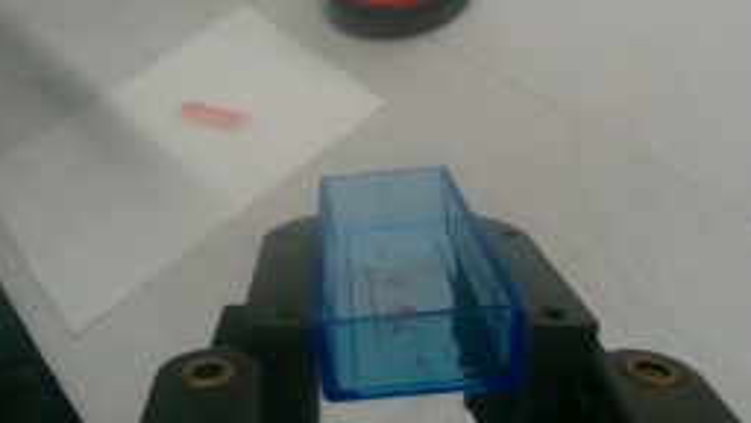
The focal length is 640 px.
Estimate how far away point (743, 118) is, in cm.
22.3
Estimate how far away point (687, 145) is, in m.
0.221
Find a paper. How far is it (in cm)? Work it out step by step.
Pixel: (130, 183)
Endpoints: (25, 253), (328, 61)
Apparent size = sqrt((328 - 25)^2 + (253 - 61)^2) = 359 px
True size: about 14.7 cm
Depth = focal length * true size / apparent size = 640 * 14.7 / 359 = 26.2 cm
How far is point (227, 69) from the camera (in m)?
0.288
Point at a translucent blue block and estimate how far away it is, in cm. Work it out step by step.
Pixel: (450, 312)
Endpoints: (320, 287), (507, 276)
Apparent size = sqrt((507 - 320)^2 + (287 - 276)^2) = 187 px
True size: about 2.4 cm
Depth = focal length * true size / apparent size = 640 * 2.4 / 187 = 8.2 cm
